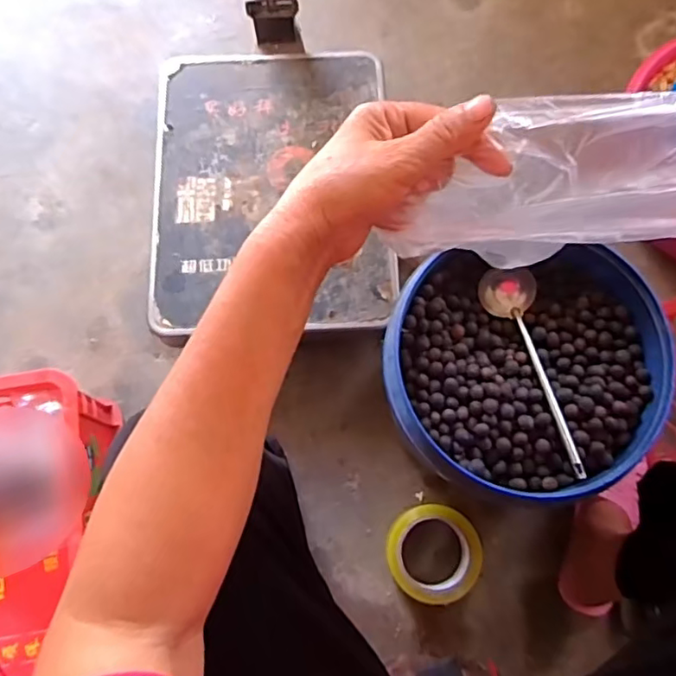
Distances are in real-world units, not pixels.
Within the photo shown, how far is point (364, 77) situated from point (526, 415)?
0.532 metres

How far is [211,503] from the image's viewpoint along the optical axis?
0.269m

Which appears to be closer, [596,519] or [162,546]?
[162,546]

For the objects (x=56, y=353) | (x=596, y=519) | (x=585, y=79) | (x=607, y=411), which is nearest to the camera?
(x=607, y=411)

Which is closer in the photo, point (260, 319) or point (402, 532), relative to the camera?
point (260, 319)

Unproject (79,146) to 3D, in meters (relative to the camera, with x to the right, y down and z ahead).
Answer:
(-0.401, -0.297, 0.890)

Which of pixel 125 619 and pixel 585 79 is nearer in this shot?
pixel 125 619

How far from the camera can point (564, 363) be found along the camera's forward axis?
1.864 feet

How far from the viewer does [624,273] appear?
0.552 meters

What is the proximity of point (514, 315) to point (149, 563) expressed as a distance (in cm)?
44.3

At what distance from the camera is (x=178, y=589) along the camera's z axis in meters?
0.263

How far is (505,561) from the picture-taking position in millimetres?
709

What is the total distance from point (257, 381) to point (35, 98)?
0.861m

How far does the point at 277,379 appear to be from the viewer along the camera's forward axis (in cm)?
30.5

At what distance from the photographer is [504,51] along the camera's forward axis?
0.946m

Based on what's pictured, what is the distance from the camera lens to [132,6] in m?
0.970

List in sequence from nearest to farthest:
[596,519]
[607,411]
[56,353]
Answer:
[607,411]
[596,519]
[56,353]

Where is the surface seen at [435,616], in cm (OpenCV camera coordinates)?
(11.8, 33.9, 69.6)

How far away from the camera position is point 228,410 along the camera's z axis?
278 mm

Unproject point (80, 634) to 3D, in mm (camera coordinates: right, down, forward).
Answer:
(-111, 128, 247)

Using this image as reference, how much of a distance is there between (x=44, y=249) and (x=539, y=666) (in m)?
0.859

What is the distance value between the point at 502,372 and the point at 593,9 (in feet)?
2.473

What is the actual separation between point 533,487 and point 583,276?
22.1 centimetres
